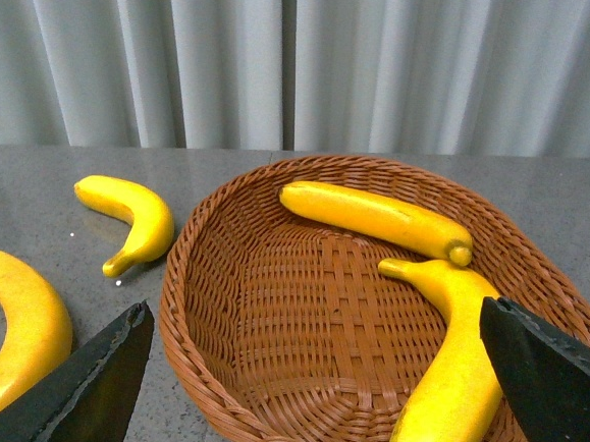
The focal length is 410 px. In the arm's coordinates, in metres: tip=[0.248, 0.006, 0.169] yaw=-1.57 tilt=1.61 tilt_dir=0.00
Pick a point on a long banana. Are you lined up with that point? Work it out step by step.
Long banana: pixel (446, 417)
Spot straight below the gripper: below the image
Gap right in the image ~ 0.071 m
Gap up in the image ~ 0.044 m
Image right, in the arm's axes = (cos(yaw), sin(yaw)) = (cos(-1.57), sin(-1.57)) = (0.001, -1.000)
Image up, in the arm's axes = (-sin(yaw), cos(yaw)) = (1.000, 0.001)
Move = gap right * image right + gap up * image up = 0.071 * (0.001, -1.000) + 0.044 * (1.000, 0.001) = (0.044, -0.071) m
Goal = tip + move = (0.248, 0.006) + (0.044, -0.071) = (0.292, -0.065) m
Length of the move = sqrt(0.044**2 + (-0.071)**2) = 0.084 m
Lined up (within 0.02 m)? 0.084 >= 0.02, so no
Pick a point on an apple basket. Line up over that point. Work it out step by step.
Apple basket: pixel (302, 350)
Spot straight below the gripper: below the image
Gap right in the image ~ 0.009 m
Gap up in the image ~ 0.123 m
Image right, in the arm's axes = (cos(yaw), sin(yaw)) = (cos(-1.57), sin(-1.57)) = (0.001, -1.000)
Image up, in the arm's axes = (-sin(yaw), cos(yaw)) = (1.000, 0.001)
Move = gap right * image right + gap up * image up = 0.009 * (0.001, -1.000) + 0.123 * (1.000, 0.001) = (0.123, -0.009) m
Goal = tip + move = (0.248, 0.006) + (0.123, -0.009) = (0.371, -0.003) m
Length of the move = sqrt(0.123**2 + (-0.009)**2) = 0.123 m
Lined up to begin with (within 0.02 m)? 0.123 >= 0.02, so no
